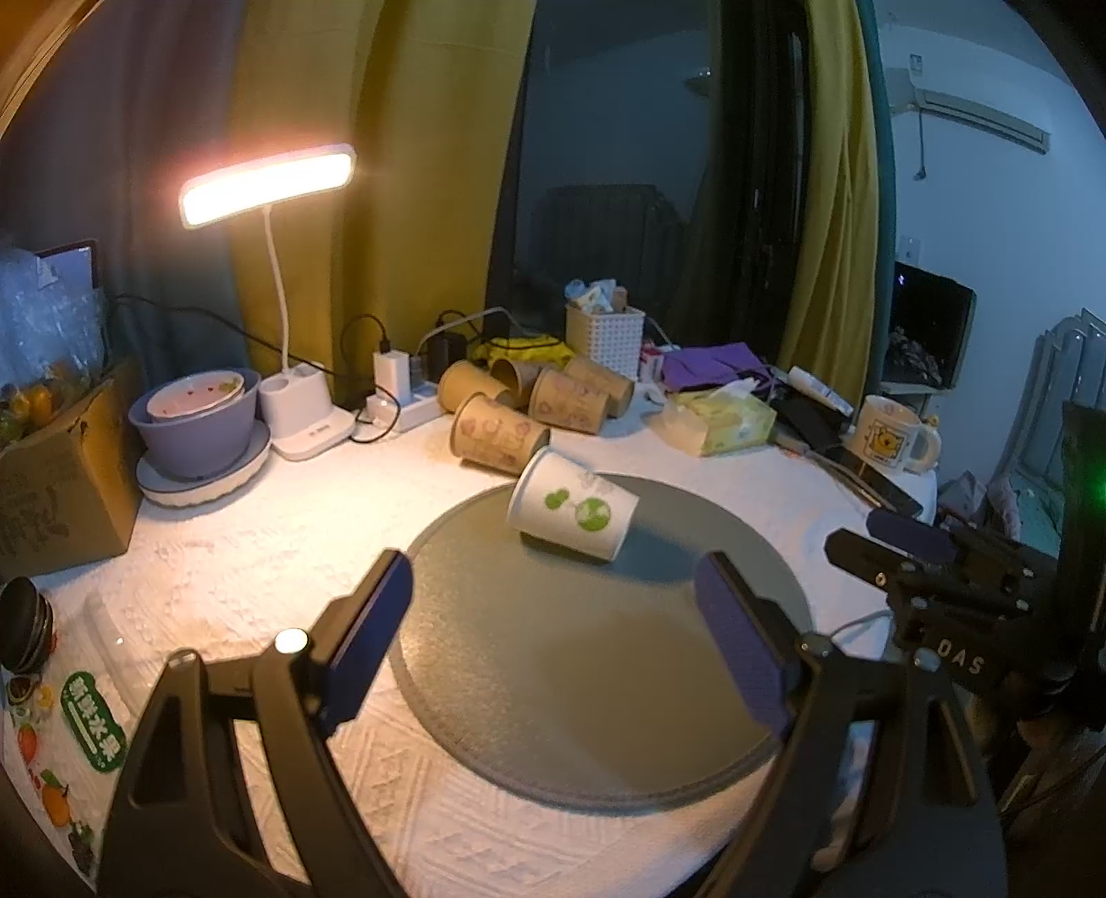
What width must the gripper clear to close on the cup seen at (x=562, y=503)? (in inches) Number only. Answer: 2
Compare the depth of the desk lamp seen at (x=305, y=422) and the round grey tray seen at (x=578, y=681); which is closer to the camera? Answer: round grey tray
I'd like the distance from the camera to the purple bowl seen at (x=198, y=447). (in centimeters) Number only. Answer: 30
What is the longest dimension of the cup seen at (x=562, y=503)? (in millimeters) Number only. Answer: 85
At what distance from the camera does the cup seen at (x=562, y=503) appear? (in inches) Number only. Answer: 12
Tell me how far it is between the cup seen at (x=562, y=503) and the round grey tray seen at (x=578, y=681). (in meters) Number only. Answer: 0.12
